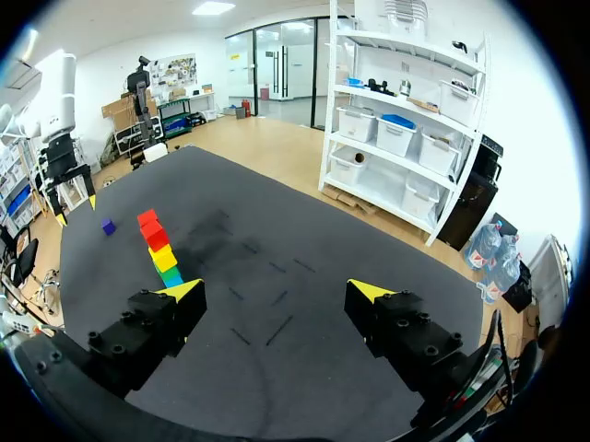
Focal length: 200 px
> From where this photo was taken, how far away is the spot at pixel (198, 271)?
0.32 metres
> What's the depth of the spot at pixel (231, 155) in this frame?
2.36 metres
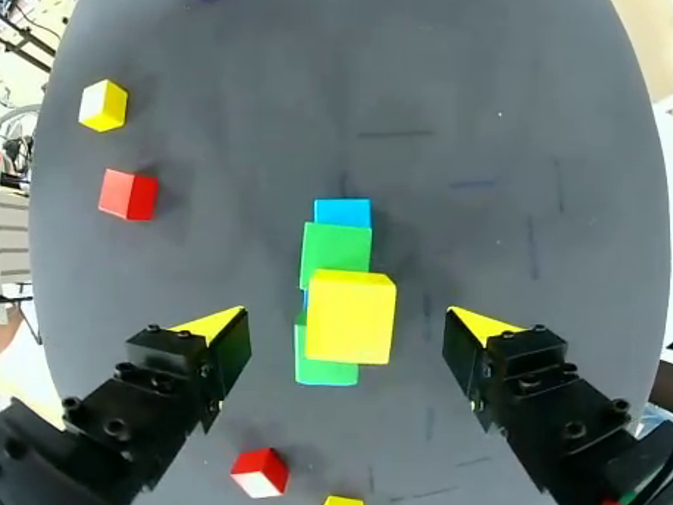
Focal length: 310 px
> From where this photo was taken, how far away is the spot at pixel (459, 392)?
0.20 metres
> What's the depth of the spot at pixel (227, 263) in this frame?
0.20 metres
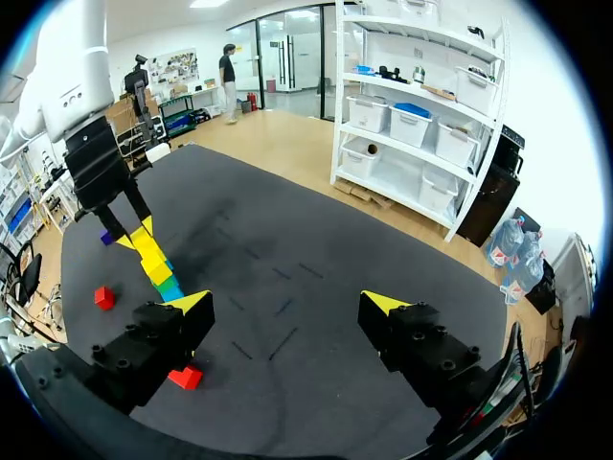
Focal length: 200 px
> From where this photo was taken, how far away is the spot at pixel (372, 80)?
1.02 metres
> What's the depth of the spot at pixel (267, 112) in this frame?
3.51 metres
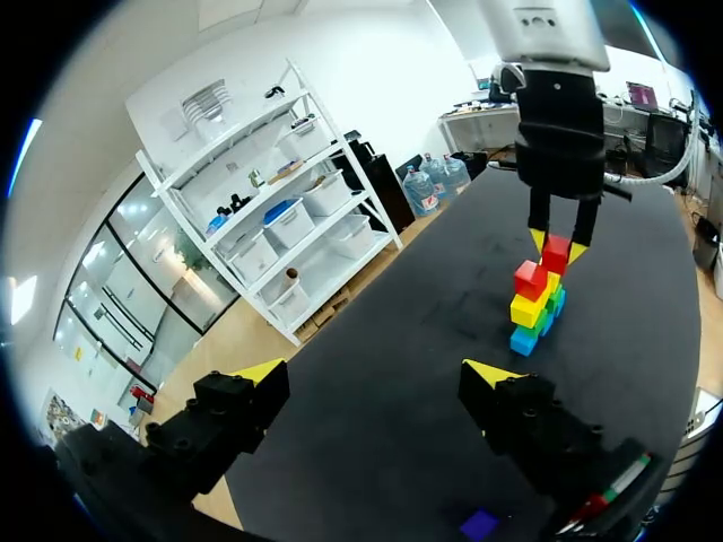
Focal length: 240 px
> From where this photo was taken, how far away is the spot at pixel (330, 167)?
1.86 metres
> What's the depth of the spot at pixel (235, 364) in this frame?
1.79 metres
